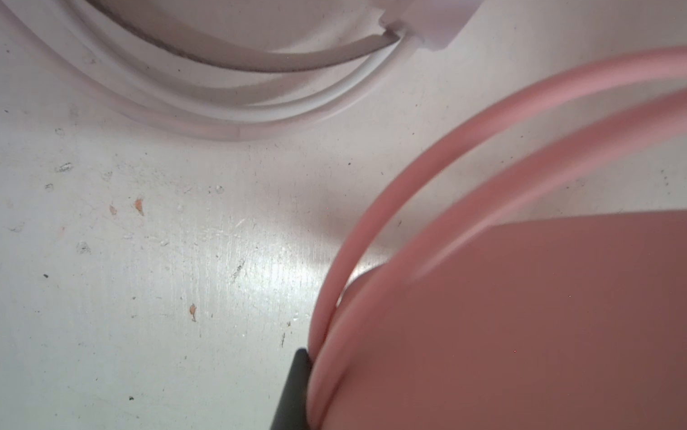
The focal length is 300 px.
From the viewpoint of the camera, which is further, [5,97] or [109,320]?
[109,320]

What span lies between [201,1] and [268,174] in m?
0.078

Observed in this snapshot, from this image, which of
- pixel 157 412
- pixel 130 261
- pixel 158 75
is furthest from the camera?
pixel 157 412

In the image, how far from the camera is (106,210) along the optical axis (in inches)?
5.52

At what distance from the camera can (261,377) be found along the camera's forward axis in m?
0.199

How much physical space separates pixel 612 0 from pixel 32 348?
359 mm

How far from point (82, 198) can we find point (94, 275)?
1.55 inches

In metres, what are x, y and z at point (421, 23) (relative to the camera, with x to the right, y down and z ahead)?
(0.025, -0.058, 0.098)

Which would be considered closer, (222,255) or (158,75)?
(158,75)

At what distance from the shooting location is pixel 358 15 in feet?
0.460

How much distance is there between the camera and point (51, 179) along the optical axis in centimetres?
13.0

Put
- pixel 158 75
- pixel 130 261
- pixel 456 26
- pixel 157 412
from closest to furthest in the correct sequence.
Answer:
1. pixel 456 26
2. pixel 158 75
3. pixel 130 261
4. pixel 157 412

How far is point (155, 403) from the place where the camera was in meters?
0.186

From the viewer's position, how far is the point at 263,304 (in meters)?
0.181

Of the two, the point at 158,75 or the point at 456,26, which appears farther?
the point at 158,75

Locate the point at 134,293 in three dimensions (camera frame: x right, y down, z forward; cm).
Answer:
(-11.4, 4.0, 15.8)

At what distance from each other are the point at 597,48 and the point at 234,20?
0.197 meters

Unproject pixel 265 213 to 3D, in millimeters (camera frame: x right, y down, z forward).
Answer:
(-43, -1, 162)

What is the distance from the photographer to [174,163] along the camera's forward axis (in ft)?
0.464

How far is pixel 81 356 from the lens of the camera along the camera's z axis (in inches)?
6.42

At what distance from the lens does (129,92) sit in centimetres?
12.6

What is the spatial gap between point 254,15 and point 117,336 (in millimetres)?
175

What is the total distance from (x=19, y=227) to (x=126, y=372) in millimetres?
94
